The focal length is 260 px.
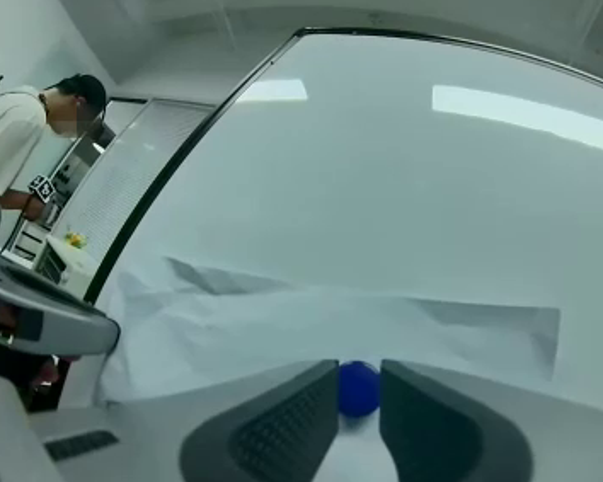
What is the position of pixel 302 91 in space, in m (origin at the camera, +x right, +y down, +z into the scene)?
(-0.004, -0.161, 0.256)

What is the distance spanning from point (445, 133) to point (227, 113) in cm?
23.0

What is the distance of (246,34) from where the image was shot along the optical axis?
7.275ft

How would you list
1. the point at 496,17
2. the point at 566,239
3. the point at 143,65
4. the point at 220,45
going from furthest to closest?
1. the point at 143,65
2. the point at 220,45
3. the point at 496,17
4. the point at 566,239

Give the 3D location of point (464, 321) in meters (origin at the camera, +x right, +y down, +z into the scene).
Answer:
(0.089, 0.046, 0.121)

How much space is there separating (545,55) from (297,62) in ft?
6.70

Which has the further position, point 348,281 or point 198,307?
point 198,307

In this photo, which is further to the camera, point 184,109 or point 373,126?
point 184,109

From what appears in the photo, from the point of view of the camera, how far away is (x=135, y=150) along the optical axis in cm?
185.8

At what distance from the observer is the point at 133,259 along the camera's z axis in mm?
217

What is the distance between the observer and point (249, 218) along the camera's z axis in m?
0.20

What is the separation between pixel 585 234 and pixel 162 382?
309 millimetres

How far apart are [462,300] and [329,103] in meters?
0.21

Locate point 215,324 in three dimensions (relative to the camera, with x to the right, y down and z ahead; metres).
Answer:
(-0.057, 0.054, 0.167)

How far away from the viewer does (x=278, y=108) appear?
9.92 inches

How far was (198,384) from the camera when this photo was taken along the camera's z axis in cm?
15.3

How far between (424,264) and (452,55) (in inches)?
10.53

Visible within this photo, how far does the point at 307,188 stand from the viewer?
19.4cm

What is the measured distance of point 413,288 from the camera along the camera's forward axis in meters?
0.14

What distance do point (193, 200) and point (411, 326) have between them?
0.660 ft

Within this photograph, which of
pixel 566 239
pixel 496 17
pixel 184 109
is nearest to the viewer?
pixel 566 239

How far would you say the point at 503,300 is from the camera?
117 mm

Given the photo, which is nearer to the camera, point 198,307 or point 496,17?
point 198,307
